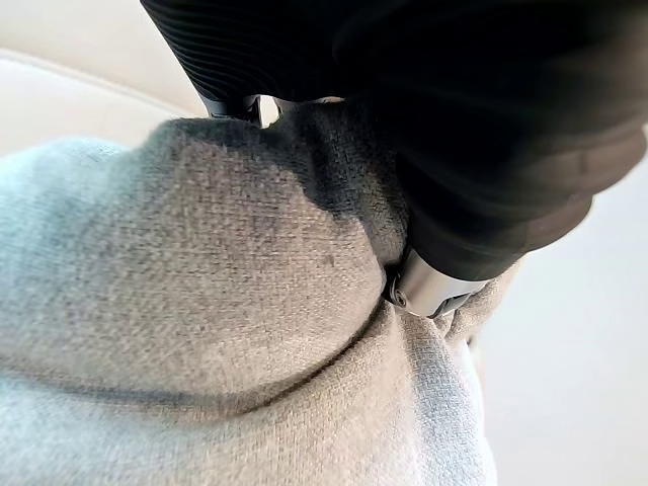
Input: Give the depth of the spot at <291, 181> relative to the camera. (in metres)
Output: Roughly 0.061 metres
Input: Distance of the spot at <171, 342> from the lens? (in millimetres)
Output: Roughly 64 millimetres
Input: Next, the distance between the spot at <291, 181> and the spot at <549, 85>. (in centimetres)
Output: Roughly 4.1 centimetres
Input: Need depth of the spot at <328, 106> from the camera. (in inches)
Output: Roughly 2.5 inches
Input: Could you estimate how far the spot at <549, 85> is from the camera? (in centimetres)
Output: Roughly 3.8 centimetres
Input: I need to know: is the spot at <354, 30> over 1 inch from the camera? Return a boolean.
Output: True
